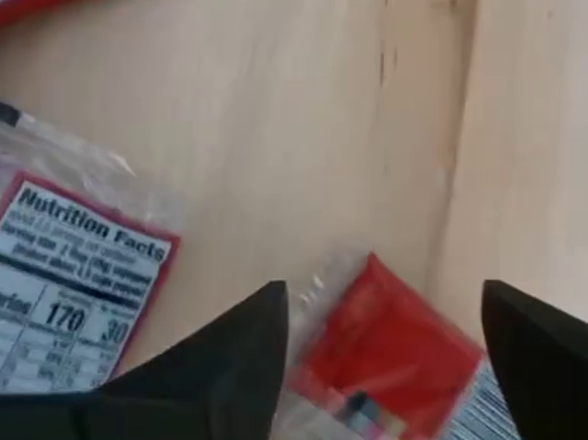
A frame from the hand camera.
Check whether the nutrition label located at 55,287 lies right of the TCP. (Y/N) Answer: N.
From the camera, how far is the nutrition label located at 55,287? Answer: Approximately 113 millimeters.
